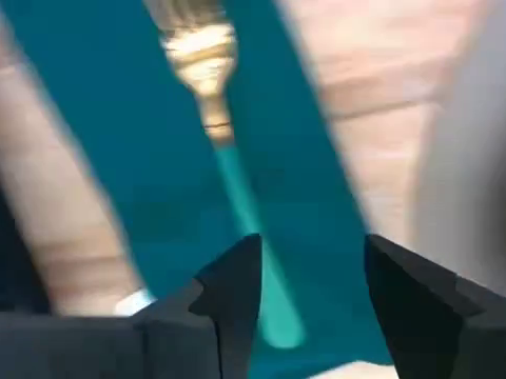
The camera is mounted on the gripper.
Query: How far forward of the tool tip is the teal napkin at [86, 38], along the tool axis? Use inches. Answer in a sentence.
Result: The forward distance from the fingertips along the gripper's axis to the teal napkin at [86, 38] is 3.1 inches.
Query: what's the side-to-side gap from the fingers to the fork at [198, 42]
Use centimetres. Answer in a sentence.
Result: The TCP must translate sideways to align with the fork at [198, 42], by 5.0 centimetres left.
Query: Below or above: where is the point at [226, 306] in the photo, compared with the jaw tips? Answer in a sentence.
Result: The point at [226, 306] appears below the jaw tips in the photo.
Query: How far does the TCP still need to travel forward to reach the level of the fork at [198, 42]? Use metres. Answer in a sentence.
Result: Depth-wise, along the approach, the fork at [198, 42] lies in front of the fingers by 0.070 metres.
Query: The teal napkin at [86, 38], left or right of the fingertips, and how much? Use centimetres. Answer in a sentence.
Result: For the fingers to line up with the teal napkin at [86, 38], the hand should shift 10.6 centimetres left.
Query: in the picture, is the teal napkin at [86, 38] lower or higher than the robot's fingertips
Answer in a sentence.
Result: The teal napkin at [86, 38] is higher in the picture.
